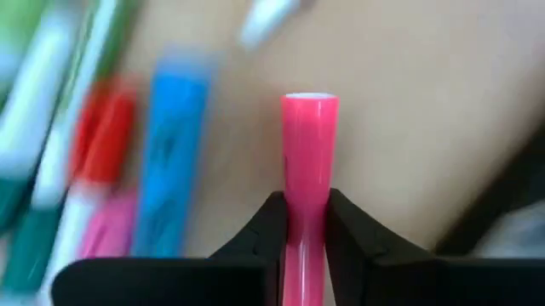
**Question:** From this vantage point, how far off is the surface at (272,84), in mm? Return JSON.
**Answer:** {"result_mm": 111}

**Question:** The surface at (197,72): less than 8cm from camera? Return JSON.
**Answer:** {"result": false}

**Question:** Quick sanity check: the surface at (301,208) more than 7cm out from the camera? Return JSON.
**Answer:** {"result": true}

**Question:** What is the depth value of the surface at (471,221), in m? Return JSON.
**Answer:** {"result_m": 0.131}

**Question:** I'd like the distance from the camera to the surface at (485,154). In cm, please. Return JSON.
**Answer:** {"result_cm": 13.5}

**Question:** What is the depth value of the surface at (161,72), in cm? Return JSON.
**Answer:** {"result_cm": 9.9}

